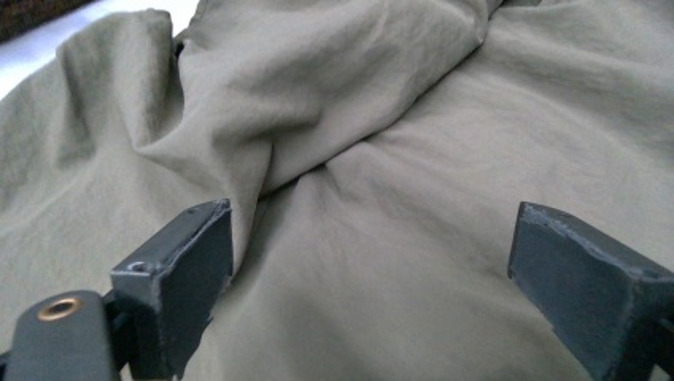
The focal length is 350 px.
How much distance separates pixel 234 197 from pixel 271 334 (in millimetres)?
55

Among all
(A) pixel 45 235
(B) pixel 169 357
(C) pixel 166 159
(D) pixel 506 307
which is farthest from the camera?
(A) pixel 45 235

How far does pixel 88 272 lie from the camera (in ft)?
0.50

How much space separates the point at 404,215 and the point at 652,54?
15.3 cm

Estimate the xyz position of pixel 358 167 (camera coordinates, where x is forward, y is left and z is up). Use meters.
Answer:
(0.168, -0.011, 0.012)

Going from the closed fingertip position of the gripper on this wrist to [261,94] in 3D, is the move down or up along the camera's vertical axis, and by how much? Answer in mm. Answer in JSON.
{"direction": "up", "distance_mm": 50}

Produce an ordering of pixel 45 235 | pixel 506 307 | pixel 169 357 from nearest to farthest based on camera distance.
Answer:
pixel 169 357 < pixel 506 307 < pixel 45 235

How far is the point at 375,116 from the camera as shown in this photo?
0.567 ft

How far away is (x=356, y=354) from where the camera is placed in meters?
0.12

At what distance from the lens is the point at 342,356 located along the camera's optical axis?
0.12 metres

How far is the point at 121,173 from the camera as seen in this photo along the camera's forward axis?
182 millimetres

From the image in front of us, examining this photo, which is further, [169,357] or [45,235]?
[45,235]

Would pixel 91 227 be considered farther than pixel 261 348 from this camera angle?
Yes

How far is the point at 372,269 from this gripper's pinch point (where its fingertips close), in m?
0.04

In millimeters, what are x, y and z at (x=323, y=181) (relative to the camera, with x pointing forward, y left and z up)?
(167, 6, 5)

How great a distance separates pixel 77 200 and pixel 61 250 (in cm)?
2.9

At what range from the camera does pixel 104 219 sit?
0.555 ft

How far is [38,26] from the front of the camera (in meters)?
0.30

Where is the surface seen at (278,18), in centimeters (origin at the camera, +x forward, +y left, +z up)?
(22.4, 3.7, 11.4)

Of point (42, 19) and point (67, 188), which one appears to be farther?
point (42, 19)

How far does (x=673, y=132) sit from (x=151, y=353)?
0.22 meters

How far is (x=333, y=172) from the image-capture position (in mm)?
167

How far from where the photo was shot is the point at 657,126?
0.522 feet

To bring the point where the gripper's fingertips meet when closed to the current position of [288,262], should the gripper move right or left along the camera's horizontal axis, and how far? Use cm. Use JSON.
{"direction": "left", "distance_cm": 2.9}

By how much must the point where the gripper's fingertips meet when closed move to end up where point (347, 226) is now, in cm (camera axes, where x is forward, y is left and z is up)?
(3.9, 0.4, -0.7)

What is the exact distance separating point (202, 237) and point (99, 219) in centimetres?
12.6

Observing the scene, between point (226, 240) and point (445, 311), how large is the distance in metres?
0.08
